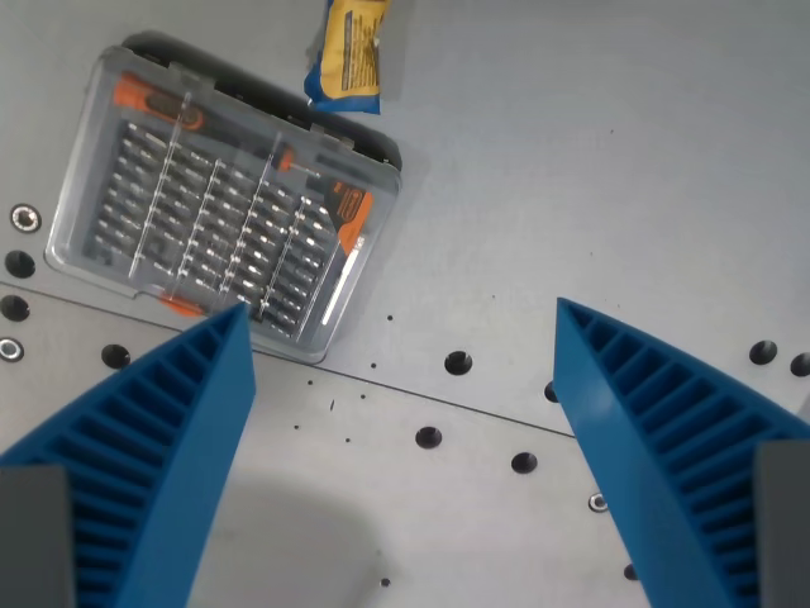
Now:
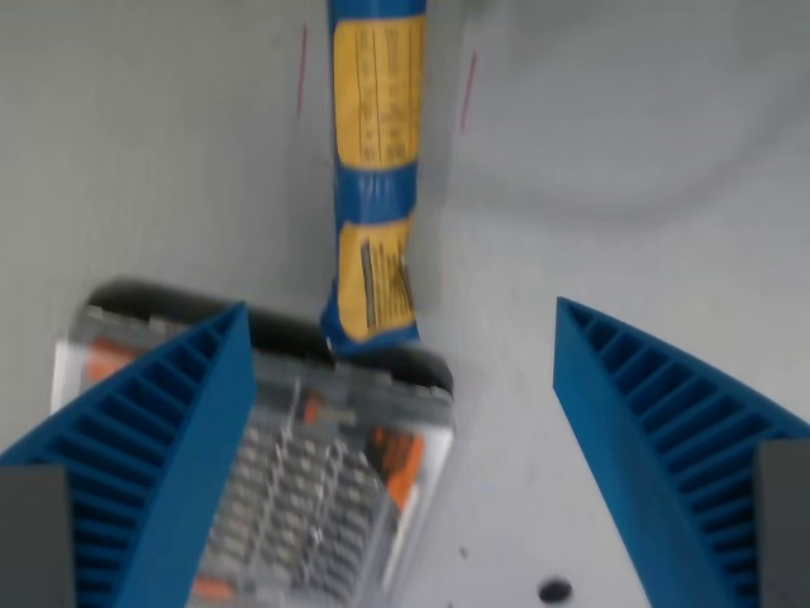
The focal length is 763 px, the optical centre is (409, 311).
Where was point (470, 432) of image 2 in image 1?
[409, 212]
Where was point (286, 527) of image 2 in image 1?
[252, 262]
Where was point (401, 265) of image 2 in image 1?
[374, 44]
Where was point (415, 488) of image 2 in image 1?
[361, 238]
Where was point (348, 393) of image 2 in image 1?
[317, 153]
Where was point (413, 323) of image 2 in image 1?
[377, 98]
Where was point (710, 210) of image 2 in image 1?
[616, 46]
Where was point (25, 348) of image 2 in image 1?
[63, 78]
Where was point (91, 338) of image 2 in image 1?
[121, 70]
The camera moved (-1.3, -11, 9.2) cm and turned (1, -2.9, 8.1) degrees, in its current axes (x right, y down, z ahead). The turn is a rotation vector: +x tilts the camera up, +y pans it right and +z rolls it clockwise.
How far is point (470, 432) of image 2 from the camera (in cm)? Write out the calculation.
In image 1: (409, 212)
Lens distortion: small
Without the rotation = (409, 212) rotated by (-1, 2.9, -8.1) degrees = (434, 224)
Shift in y = 224 - 432 = -208 px
Pixels from centre = 224 - 311 = -87 px
Depth = (focal length × move down - pixels from centre × move ahead) / shift = (763 × (-11) - (-87) × 9.2) / (-208) = (-8393 - (-800.4)) / (-208) = -7592.6 / (-208) = 36.5 cm
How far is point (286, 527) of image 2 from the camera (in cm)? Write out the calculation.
In image 1: (252, 262)
Lens distortion: small
Without the rotation = (252, 262) rotated by (-1, 2.9, -8.1) degrees = (288, 295)
Shift in y = 295 - 527 = -232 px
Pixels from centre = 295 - 311 = -16 px
Depth = (focal length × move down - pixels from centre × move ahead) / shift = (763 × (-11) - (-16) × 9.2) / (-232) = (-8393 - (-147.2)) / (-232) = -8245.8 / (-232) = 35.5 cm
